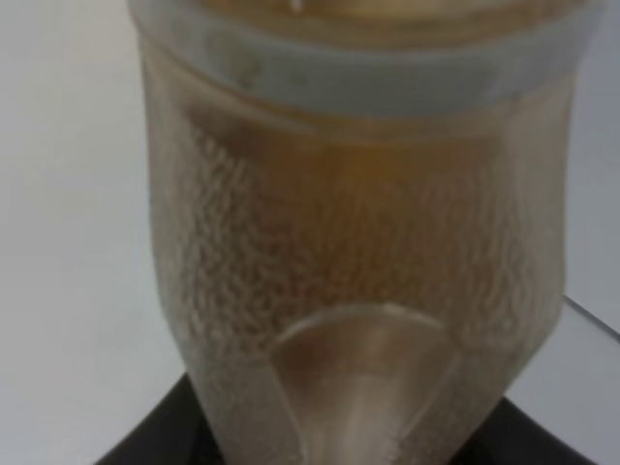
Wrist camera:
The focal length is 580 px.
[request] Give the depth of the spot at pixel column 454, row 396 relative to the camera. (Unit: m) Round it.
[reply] 0.09 m.
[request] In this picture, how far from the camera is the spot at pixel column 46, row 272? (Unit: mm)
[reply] 219 mm.
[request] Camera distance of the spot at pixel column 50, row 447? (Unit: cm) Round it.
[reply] 27 cm.
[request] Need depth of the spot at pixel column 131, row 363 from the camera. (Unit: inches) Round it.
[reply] 11 in.
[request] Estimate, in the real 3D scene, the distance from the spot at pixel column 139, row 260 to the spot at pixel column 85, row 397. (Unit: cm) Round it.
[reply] 8 cm.
